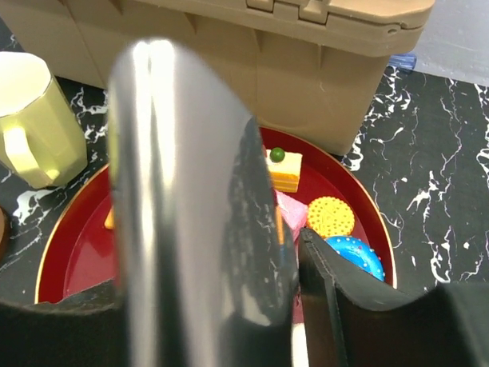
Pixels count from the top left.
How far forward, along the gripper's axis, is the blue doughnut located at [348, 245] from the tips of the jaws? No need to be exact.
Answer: 8 centimeters
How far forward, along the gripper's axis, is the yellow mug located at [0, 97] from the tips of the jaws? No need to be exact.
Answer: 15 centimeters
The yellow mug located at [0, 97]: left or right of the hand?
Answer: left
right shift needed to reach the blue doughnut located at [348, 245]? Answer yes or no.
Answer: yes
